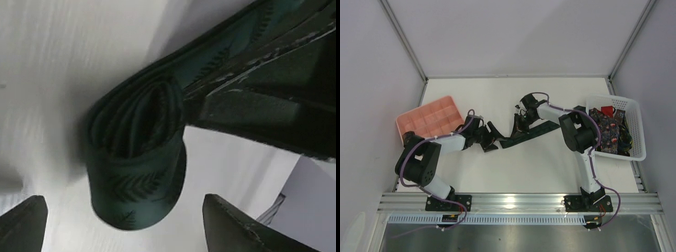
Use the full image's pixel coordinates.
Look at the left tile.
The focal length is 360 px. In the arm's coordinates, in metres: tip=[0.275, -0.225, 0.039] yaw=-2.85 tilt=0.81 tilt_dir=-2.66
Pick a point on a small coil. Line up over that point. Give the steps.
Small coil: at (138, 157)
Going straight down, the gripper lands at: (121, 198)
Offset right in the image: about 0.009 m
Offset up in the image: about 0.018 m
Image right, in the arm's axes = (cos(yaw), sin(yaw)) = (cos(-2.85), sin(-2.85)) = (-0.958, -0.287)
Image up, in the arm's axes = (-sin(yaw), cos(yaw)) = (0.287, -0.958)
Move = offset right * image right + offset up * image up = 0.009 * (-0.958, -0.287) + 0.018 * (0.287, -0.958) = (-0.003, -0.020) m
New position = tip + move = (0.275, -0.225) + (-0.003, -0.020) = (0.272, -0.245) m
Distance to move = sqrt((-0.003)^2 + (-0.020)^2) = 0.02022 m
Lined up before moving (within 0.02 m)? 0.02022 >= 0.02, so no
